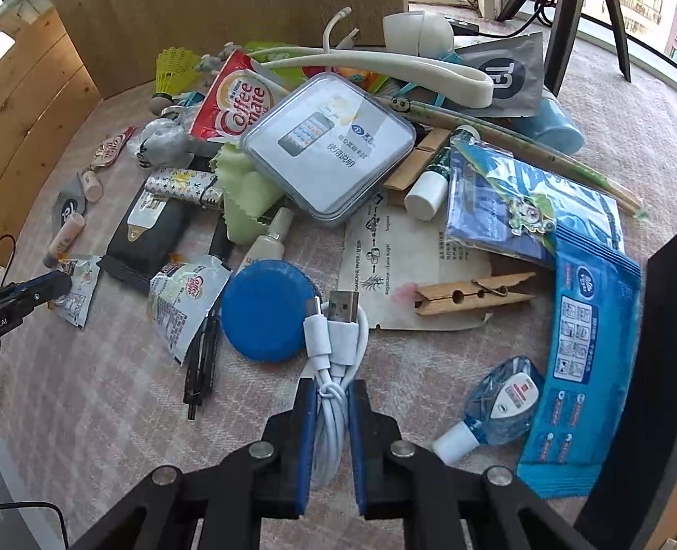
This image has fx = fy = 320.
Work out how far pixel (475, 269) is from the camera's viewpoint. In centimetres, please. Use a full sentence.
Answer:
Pixel (475, 269) sits 15.9 cm from the camera.
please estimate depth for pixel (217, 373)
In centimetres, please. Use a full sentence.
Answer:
Seen from the camera, pixel (217, 373) lies at a depth of 18.7 cm.
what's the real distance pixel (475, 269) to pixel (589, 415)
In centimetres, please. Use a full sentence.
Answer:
The straight-line distance between pixel (475, 269) and pixel (589, 415) is 10.2 cm.
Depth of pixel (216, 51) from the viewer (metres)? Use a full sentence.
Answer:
The camera sees pixel (216, 51) at a depth of 0.272 m.
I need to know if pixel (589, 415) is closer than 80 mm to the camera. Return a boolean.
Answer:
false
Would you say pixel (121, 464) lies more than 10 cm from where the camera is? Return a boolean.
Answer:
true
